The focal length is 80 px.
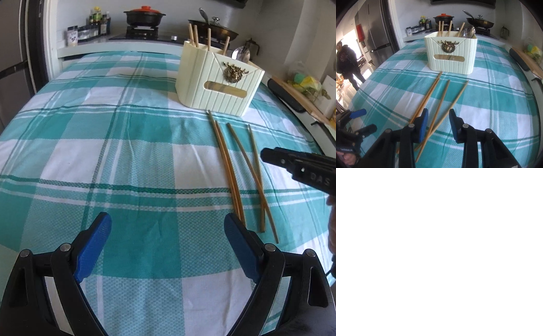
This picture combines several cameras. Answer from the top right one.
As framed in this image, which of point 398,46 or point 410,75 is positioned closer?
point 410,75

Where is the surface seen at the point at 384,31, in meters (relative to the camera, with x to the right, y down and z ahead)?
(-0.634, -0.688, 0.588)

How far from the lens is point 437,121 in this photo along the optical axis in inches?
6.45

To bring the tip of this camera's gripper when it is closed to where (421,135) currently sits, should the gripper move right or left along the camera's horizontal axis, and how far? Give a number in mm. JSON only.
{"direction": "left", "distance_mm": 18}

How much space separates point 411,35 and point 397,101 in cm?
84.5

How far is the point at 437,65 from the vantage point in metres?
0.26

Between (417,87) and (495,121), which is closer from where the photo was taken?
(495,121)

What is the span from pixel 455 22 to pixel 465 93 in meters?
1.18

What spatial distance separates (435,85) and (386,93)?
17.4 centimetres

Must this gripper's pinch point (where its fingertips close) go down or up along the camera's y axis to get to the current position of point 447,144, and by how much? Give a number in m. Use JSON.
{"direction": "down", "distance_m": 0.072}

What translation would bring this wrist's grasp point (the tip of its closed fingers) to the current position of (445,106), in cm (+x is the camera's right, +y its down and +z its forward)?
(1.6, 0.4, 5.8)

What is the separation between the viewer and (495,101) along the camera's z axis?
17.4cm

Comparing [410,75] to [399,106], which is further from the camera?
[410,75]

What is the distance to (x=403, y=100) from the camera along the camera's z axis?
0.688 feet

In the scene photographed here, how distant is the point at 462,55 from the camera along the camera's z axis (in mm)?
204

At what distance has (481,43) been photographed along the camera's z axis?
471 mm

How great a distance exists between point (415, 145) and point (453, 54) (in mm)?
249

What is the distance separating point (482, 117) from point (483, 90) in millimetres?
83

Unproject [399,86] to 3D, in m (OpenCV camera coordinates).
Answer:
(-0.133, -0.009, 0.249)

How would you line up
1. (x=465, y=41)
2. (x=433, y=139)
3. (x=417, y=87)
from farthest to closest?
1. (x=417, y=87)
2. (x=465, y=41)
3. (x=433, y=139)

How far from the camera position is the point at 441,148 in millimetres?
123

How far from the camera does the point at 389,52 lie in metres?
0.83

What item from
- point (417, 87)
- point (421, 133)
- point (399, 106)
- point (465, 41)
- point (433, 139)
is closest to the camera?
point (421, 133)

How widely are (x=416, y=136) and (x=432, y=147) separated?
3.53 inches

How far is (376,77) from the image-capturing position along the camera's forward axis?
12.59 inches

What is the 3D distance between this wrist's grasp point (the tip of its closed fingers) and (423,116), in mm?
36

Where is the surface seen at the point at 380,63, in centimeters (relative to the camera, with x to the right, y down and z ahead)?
(-103.4, -47.0, 109.2)
